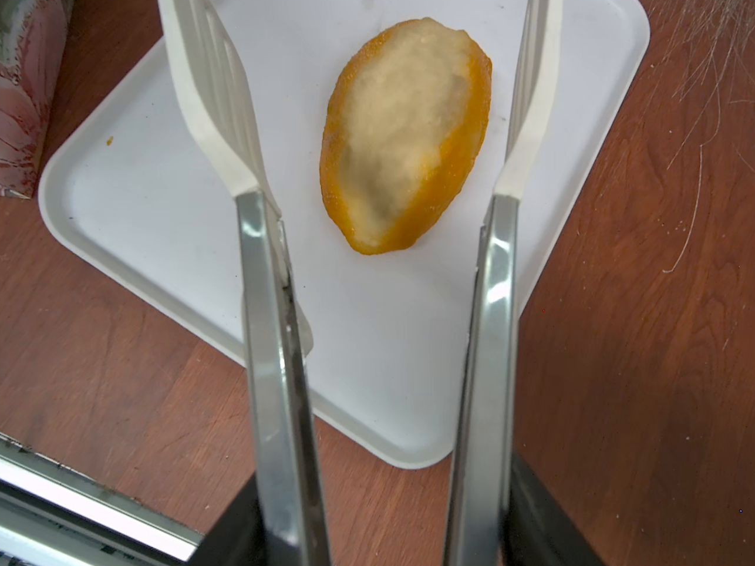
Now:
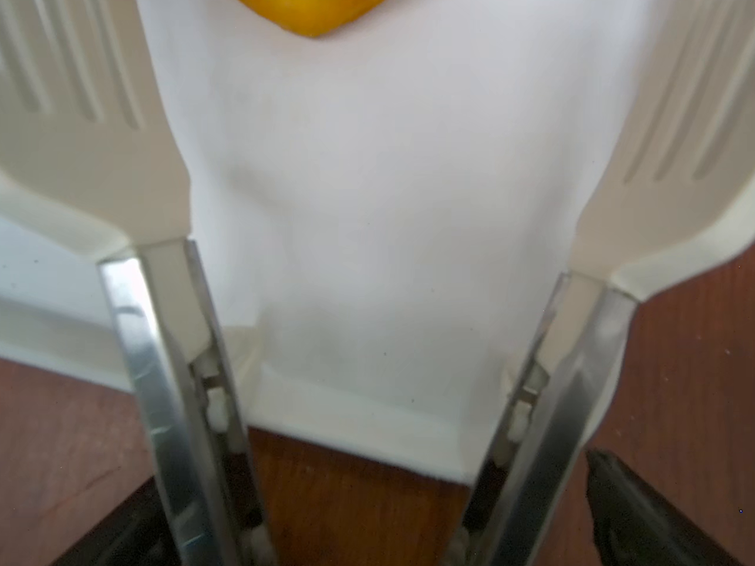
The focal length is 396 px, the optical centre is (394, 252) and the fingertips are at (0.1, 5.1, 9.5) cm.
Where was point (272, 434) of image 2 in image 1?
[318, 423]
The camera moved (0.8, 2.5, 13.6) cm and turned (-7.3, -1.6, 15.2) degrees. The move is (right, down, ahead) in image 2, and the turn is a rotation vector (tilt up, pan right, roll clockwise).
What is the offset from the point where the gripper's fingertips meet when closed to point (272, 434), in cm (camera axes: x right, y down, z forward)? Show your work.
Match in image 1: (318, 423)
Lens distortion: small, but non-square pixels can throw off triangulation
Depth by eye ≈ 9.9 cm
Right of the camera ≈ -3.0 cm
Down from the camera ≈ 4.2 cm
Offset = (right, down, depth) - fingertips = (-3.0, 4.2, 9.9) - (0.1, 5.1, 9.5) = (-3.1, -0.9, 0.4) cm
Between the fingers? maybe
